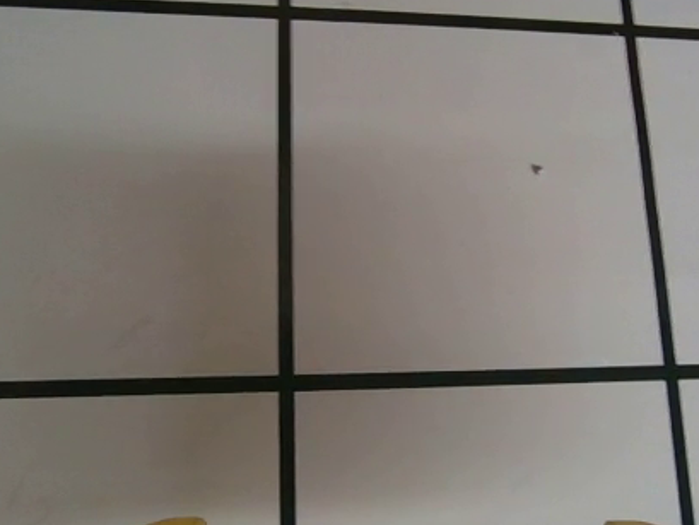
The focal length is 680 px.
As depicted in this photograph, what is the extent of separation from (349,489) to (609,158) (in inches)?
4.47

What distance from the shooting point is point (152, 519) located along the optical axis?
153mm

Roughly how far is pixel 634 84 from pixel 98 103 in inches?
5.78

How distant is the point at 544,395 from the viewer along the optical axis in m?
0.167

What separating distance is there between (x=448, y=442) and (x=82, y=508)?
86 millimetres

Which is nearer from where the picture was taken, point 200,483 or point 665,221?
point 200,483

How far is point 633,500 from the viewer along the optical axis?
16.1 cm

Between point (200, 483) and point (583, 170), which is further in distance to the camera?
point (583, 170)

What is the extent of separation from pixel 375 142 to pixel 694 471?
11.9cm

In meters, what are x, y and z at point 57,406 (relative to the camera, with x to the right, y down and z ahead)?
(-0.067, 0.033, 0.158)

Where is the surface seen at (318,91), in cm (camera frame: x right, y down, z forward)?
(-0.8, -4.5, 18.4)

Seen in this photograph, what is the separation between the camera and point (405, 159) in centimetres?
18.1

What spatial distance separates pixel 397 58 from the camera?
18.8 cm

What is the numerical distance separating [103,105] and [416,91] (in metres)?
0.081

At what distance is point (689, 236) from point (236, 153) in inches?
4.90

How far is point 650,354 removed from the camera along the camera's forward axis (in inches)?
6.75

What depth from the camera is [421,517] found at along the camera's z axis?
0.515 feet

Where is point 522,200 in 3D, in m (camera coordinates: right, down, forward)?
(0.046, -0.016, 0.180)

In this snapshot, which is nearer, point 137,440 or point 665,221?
point 137,440

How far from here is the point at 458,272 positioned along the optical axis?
17.4 cm

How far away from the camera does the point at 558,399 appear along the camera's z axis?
0.547 ft
